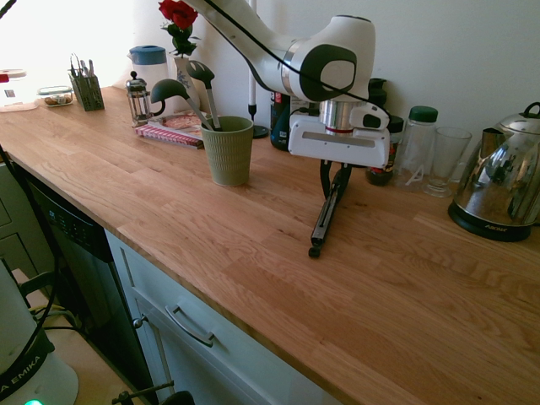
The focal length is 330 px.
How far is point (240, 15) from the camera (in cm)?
50.6
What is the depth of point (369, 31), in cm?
53.2
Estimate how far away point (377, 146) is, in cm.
61.5
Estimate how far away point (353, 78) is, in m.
0.534
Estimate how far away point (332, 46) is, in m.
0.497
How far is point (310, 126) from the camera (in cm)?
64.5
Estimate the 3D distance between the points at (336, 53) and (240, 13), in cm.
15.8
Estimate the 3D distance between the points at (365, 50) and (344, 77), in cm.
6.8
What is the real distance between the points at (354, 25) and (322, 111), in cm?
14.7
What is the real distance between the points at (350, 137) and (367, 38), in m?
0.171
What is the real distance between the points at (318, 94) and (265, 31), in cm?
14.9
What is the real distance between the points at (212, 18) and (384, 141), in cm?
35.1
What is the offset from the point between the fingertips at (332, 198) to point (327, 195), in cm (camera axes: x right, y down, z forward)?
-1.0, -0.7, -0.6
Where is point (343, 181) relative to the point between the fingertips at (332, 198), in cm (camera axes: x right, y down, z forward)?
1.7, -3.4, -4.0
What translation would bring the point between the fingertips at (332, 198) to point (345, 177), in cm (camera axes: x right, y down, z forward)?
1.9, -4.2, -4.6
